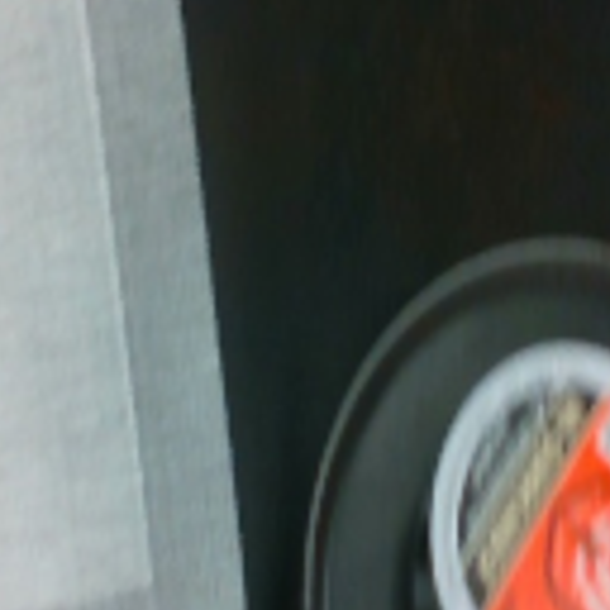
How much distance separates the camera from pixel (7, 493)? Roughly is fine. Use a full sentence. Relative to the camera, pixel (7, 493) sits at a depth of 53 cm.
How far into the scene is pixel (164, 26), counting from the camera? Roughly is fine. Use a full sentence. Pixel (164, 26) appears at a camera distance of 52 cm.
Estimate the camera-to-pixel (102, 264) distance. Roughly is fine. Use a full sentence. The camera sees pixel (102, 264) at a depth of 52 cm.
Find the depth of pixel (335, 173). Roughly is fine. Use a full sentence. The distance from the camera to pixel (335, 173) is 51 cm.
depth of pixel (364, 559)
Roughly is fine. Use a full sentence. Along the camera's viewing axis, pixel (364, 559) is 49 cm out.
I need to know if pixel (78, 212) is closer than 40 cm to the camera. no
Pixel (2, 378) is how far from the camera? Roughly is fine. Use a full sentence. The estimated depth of pixel (2, 378) from the camera is 53 cm.
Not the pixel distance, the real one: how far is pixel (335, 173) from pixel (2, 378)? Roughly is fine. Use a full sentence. The 3D distance between pixel (335, 173) and pixel (2, 378) comes to 16 cm.
